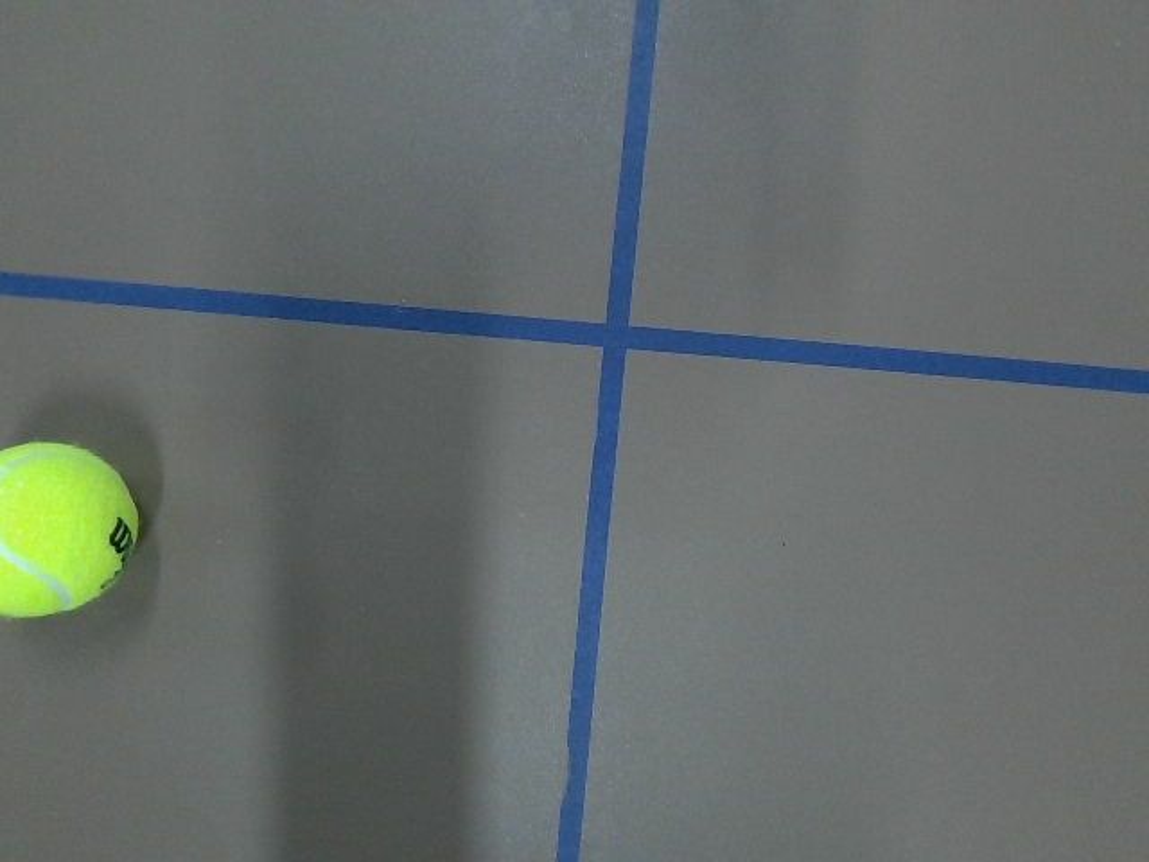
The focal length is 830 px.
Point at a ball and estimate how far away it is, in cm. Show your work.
Position in the image: (69, 519)
Opposite edges: (69, 446), (69, 609)
Size in the image = 609 - 446 = 163 px
Real size: about 6.3 cm
Depth = focal length * real size / size in the image = 830 * 6.3 / 163 = 32.1 cm
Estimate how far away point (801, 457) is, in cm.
36.3
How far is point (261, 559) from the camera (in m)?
0.366
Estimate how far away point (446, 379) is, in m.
0.363
